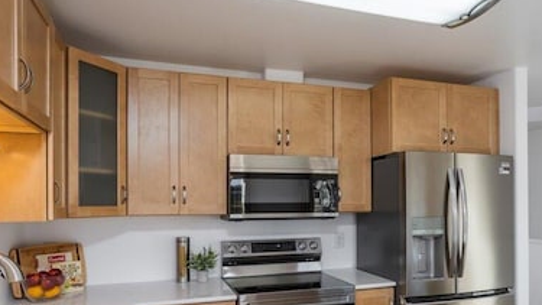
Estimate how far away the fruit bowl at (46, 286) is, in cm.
223.2
